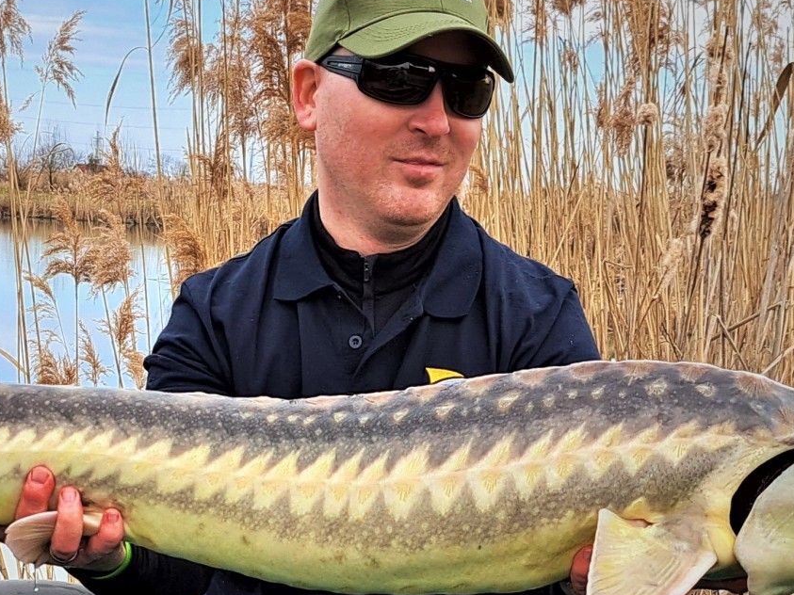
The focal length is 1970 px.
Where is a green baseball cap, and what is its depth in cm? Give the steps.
Position in the image: (400, 5)
Endpoints: (318, 3), (487, 7)
Size in the image = sqrt((487 - 318)^2 + (7 - 3)^2) = 169 px
True size: about 13.5 cm
Depth = focal length * true size / size in the image = 1970 * 13.5 / 169 = 157.4 cm
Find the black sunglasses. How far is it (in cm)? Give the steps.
Position in the image: (418, 81)
Endpoints: (320, 65), (494, 93)
Size in the image = sqrt((494 - 320)^2 + (93 - 65)^2) = 176 px
True size: about 14.0 cm
Depth = focal length * true size / size in the image = 1970 * 14.0 / 176 = 156.7 cm
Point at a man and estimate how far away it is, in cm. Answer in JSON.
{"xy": [353, 280], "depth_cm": 168.0}
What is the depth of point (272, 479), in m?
1.395
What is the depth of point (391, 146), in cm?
160.5
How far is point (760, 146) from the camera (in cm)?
222.8
